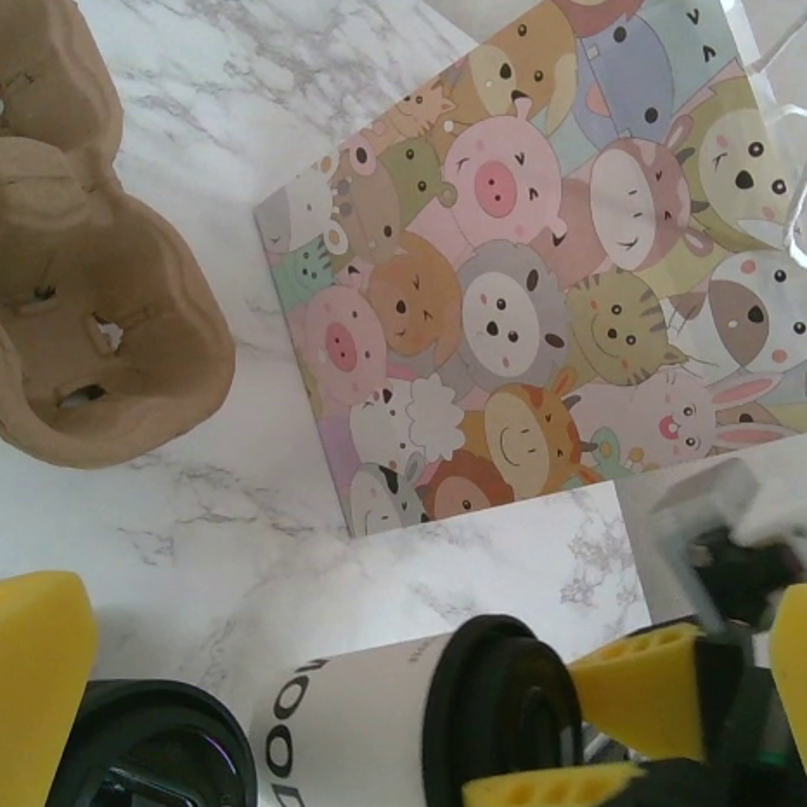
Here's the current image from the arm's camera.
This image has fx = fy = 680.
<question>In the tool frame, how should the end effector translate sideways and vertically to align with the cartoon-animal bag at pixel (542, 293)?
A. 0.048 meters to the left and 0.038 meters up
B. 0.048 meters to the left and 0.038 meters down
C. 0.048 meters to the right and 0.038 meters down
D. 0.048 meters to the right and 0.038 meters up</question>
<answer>C.</answer>
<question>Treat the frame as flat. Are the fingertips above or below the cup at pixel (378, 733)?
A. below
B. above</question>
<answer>B.</answer>
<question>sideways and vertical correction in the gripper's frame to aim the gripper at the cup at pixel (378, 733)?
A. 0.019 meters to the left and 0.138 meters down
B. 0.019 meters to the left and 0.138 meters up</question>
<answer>A.</answer>
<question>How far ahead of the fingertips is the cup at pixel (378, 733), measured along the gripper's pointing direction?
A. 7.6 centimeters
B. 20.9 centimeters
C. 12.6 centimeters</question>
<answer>A.</answer>
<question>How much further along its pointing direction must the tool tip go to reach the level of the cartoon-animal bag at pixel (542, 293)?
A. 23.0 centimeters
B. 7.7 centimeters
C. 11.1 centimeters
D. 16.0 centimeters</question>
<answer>A.</answer>
